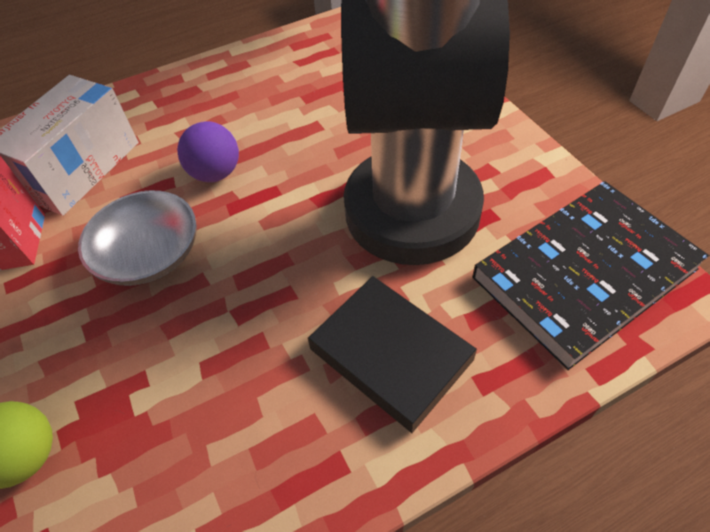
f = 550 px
Q: Let me know the depth of the box at (67, 142). Use m. No need to be exact. Just the number.
A: 0.59
Q: From where this photo was taken, how far away is the bowl at (138, 238)? Use m. No need to be exact. Just the number.
A: 0.59
Q: what's the real distance pixel (381, 366) to the bowl at (138, 238)
Use m. No need to be exact. Just the number.
A: 0.30
Q: Check which of the book at (587, 271) and pixel (264, 183) is farther from the camera.
A: pixel (264, 183)
Q: Which is further off, pixel (474, 291) or pixel (659, 214)?
A: pixel (659, 214)
Q: For this image, determine the depth of pixel (45, 148). Use m. No need to be exact. Just the number.
A: 0.57
Q: Compute the depth difference, pixel (372, 223) minus pixel (381, 366). Use m. No need to be exact. Just the number.
A: 0.08
